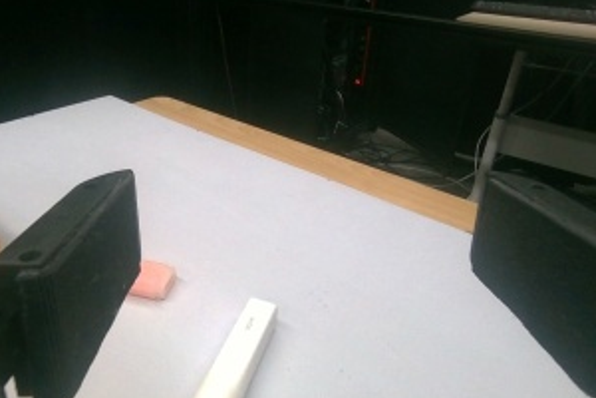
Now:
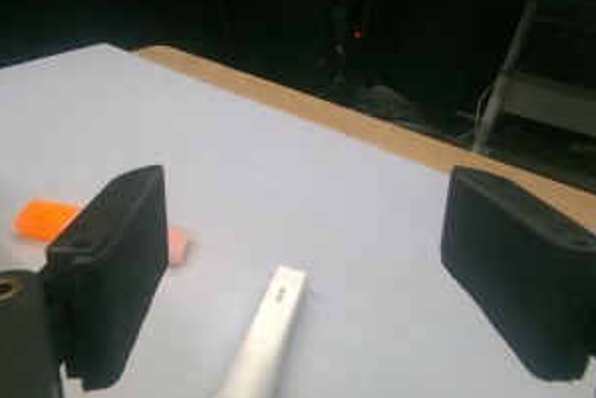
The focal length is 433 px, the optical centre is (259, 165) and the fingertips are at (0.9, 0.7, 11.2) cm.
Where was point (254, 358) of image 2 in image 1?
[219, 382]
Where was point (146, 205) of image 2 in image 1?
[109, 213]
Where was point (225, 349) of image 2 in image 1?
[196, 376]
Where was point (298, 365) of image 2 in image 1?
[264, 389]
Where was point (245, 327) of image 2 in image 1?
[215, 355]
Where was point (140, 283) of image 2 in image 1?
[100, 295]
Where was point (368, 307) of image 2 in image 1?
[334, 337]
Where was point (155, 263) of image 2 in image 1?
[121, 274]
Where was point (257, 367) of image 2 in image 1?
[221, 390]
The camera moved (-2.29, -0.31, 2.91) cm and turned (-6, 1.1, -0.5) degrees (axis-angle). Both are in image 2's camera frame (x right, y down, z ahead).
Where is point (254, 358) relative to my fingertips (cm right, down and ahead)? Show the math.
In image 1: (219, 382)
Lens distortion: small
With the camera's turn undone = (219, 382) rotated by (6, -1.1, 0.5) degrees = (211, 328)
Parallax in x = 211 − 254 = -43 px
Pixels from centre = 211 − 259 = -48 px
Depth = (focal length × move right − pixels from centre × move ahead) / parallax = (433 × (-2.29) − (-48) × 2.91) / (-43) = (-991.57 − (-139.68)) / (-43) = -851.89 / (-43) = 19.8 cm
Right of the camera = (x − centre x) × depth / focal length = (254 − 259) × 19.8 / 433 = -0.2 cm
Down from the camera = (y − centre y) × depth / focal length = (358 − 165) × 19.8 / 433 = 8.8 cm
From the fingertips = (right, down, depth) − fingertips = (-0.2, 8.8, 19.8) − (0.9, 0.7, 11.2) = (-1.1, 8.1, 8.6) cm
Would closing now pinch that exact spot? no
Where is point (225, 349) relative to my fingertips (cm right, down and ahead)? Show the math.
In image 1: (196, 376)
Lens distortion: small
With the camera's turn undone = (196, 376) rotated by (6, -1.1, 0.5) degrees = (189, 322)
Parallax in x = 189 − 225 = -36 px
Pixels from centre = 189 − 259 = -70 px
Depth = (focal length × move right − pixels from centre × move ahead) / parallax = (433 × (-2.29) − (-70) × 2.91) / (-36) = (-991.57 − (-203.7)) / (-36) = -787.87 / (-36) = 21.9 cm
Right of the camera = (x − centre x) × depth / focal length = (225 − 259) × 21.9 / 433 = -1.7 cm
Down from the camera = (y − centre y) × depth / focal length = (349 − 165) × 21.9 / 433 = 9.3 cm
From the fingertips = (right, down, depth) − fingertips = (-1.7, 9.3, 21.9) − (0.9, 0.7, 11.2) = (-2.6, 8.6, 10.7) cm
Would closing now pinch that exact spot? no
